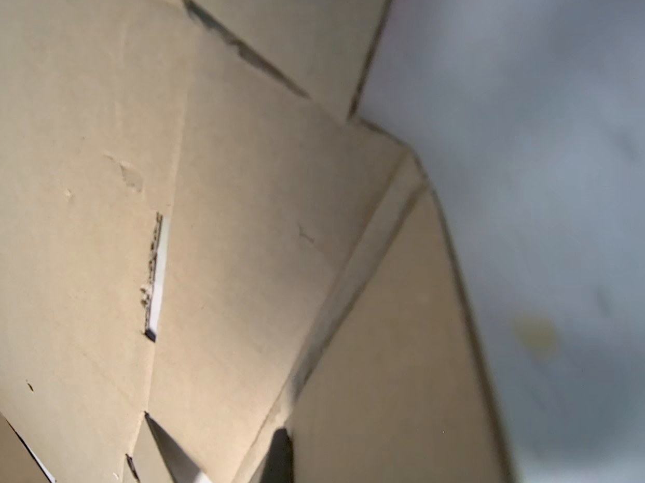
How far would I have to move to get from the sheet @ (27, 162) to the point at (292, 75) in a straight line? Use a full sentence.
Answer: A straight line from the sheet @ (27, 162) to the point at (292, 75) would be 11.9 cm long.
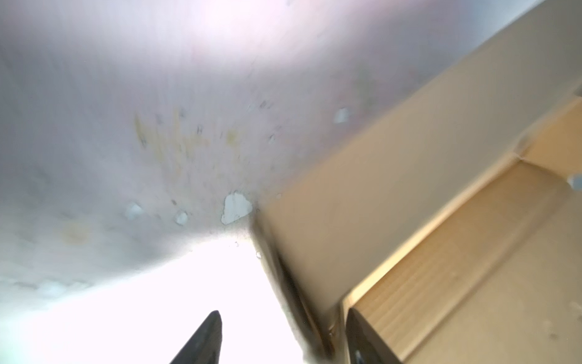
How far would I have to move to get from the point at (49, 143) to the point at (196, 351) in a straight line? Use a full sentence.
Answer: A straight line from the point at (49, 143) to the point at (196, 351) would be 10.6 cm long.
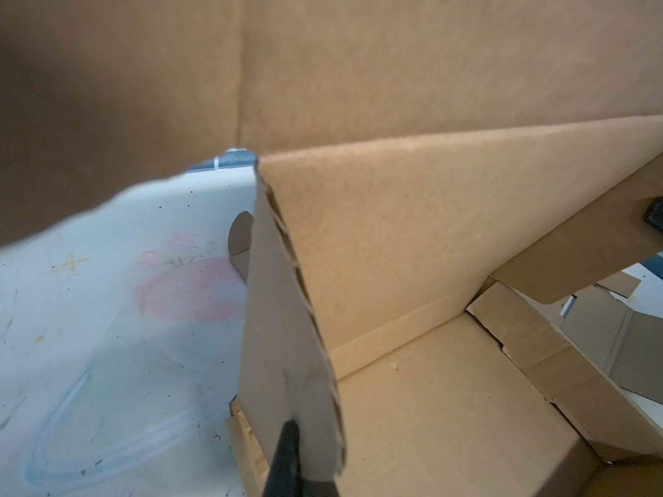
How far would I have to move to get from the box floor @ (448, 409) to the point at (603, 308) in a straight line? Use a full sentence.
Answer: A straight line from the box floor @ (448, 409) to the point at (603, 308) would be 31.3 cm long.
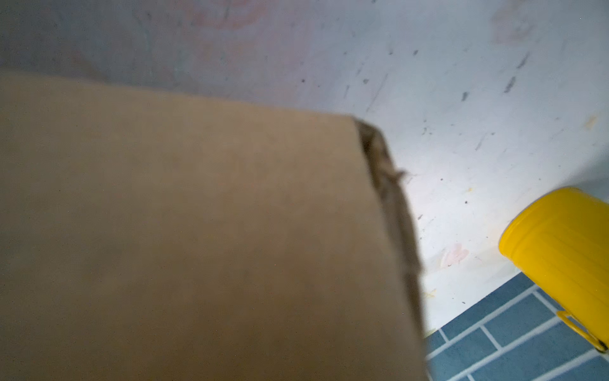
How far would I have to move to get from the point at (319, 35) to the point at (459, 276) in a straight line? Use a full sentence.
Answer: A straight line from the point at (319, 35) to the point at (459, 276) would be 29.5 cm long.
